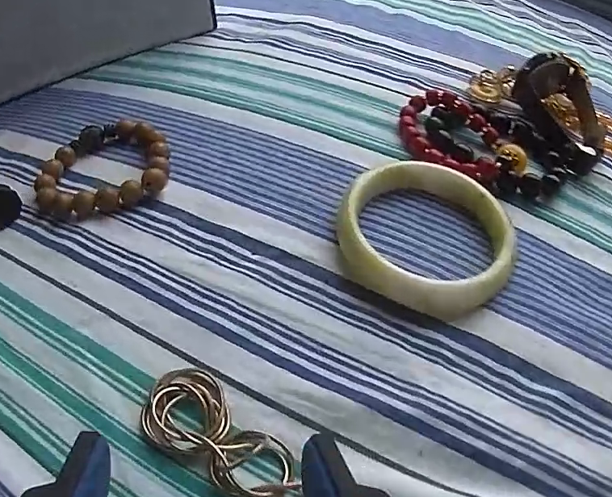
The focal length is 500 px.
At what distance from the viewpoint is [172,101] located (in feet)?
0.900

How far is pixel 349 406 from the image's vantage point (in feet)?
0.513

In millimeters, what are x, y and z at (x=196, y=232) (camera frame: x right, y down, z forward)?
(-46, -7, 205)

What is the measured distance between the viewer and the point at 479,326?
7.03 inches

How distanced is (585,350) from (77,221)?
0.737 ft

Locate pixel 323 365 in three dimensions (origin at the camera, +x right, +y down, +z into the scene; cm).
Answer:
(0.6, 3.9, 16.6)

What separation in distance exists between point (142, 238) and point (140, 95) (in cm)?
12.1

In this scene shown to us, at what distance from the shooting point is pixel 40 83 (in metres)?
0.290

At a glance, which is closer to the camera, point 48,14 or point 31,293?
point 31,293

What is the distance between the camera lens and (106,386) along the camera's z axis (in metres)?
0.156

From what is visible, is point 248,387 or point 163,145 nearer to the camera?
point 248,387

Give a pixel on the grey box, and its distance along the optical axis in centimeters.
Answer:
(18, 20), 25.3 centimeters

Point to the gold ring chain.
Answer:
(211, 446)

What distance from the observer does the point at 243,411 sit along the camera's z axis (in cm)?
15.4

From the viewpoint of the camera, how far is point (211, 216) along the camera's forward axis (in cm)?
21.2

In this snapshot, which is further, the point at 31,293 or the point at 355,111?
the point at 355,111

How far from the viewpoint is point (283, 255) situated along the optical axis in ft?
0.648

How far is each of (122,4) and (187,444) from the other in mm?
281

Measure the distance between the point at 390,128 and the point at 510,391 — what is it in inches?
5.96
